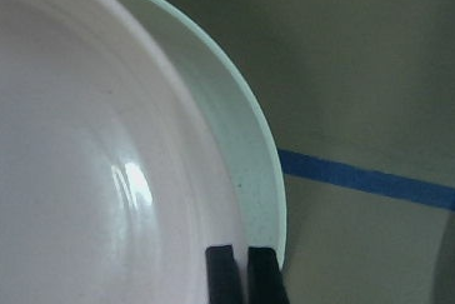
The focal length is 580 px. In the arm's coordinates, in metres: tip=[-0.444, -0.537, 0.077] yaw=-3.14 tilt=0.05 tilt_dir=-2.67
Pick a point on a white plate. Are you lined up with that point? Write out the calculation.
White plate: pixel (11, 189)
Going straight down, the gripper lands at: (215, 197)
Offset right in the image: about -0.073 m
Offset up in the image: about 0.016 m
Image right, in the arm's axes = (cos(yaw), sin(yaw)) = (cos(-3.14), sin(-3.14)) = (-1.000, -0.002)
Image up, in the arm's axes = (-sin(yaw), cos(yaw)) = (0.002, -1.000)
Move = offset right * image right + offset up * image up = -0.073 * (-1.000, -0.002) + 0.016 * (0.002, -1.000) = (0.073, -0.016) m
New position = tip + move = (-0.444, -0.537) + (0.073, -0.016) = (-0.371, -0.553) m
Distance to move = sqrt(0.073^2 + (-0.016)^2) = 0.075 m
Lined up (within 0.02 m)? 0.075 >= 0.02, so no
